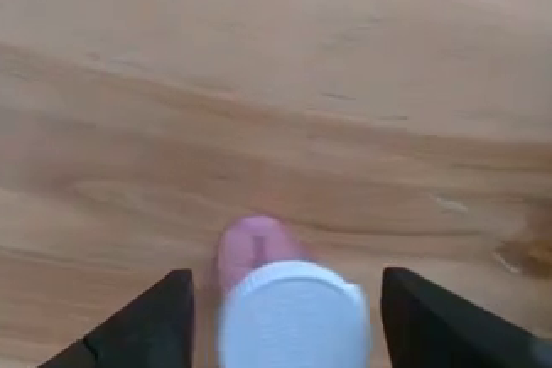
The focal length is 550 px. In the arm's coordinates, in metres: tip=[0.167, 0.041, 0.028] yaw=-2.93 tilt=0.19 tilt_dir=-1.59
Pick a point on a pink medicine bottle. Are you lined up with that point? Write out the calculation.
Pink medicine bottle: pixel (287, 335)
Going straight down, the gripper lands at: (298, 288)
Gap right in the picture ≈ -0.004 m
Gap up in the picture ≈ -0.001 m
Picture right, in the arm's axes = (cos(yaw), sin(yaw)) = (cos(-2.93), sin(-2.93)) = (-0.978, -0.210)
Picture up, in the arm's axes = (-sin(yaw), cos(yaw)) = (0.210, -0.978)
Move = gap right * picture right + gap up * picture up = -0.004 * (-0.978, -0.210) + (-0.001) * (0.210, -0.978) = (0.004, 0.002) m
Goal = tip + move = (0.167, 0.041) + (0.004, 0.002) = (0.171, 0.043) m
Distance to move = sqrt(0.004^2 + 0.002^2) = 0.004 m
Lined up (within 0.02 m)? 0.004 < 0.02, so yes
